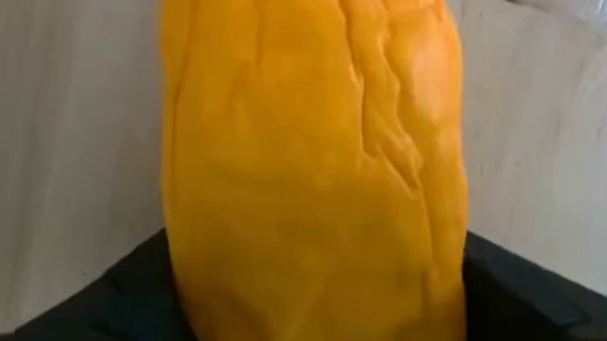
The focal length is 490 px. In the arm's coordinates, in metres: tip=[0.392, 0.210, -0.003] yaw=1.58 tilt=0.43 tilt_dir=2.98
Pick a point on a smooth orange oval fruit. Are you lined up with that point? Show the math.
Smooth orange oval fruit: pixel (314, 186)
Spot straight below the gripper: (320, 236)
Error right in the picture ≈ -0.008 m
Error up in the picture ≈ 0.012 m
Picture right, in the arm's axes = (cos(yaw), sin(yaw)) = (cos(1.58), sin(1.58)) = (-0.009, 1.000)
Picture up, in the arm's axes = (-sin(yaw), cos(yaw)) = (-1.000, -0.009)
Move = error right × picture right + error up × picture up = -0.008 × (-0.009, 1.000) + 0.012 × (-1.000, -0.009) = (-0.012, -0.008) m
New position = tip + move = (0.392, 0.210) + (-0.012, -0.008) = (0.380, 0.202) m
Distance to move = √((-0.012)² + (-0.008)²) = 0.014 m
Lined up (within 0.02 m)? 0.014 < 0.02, so yes
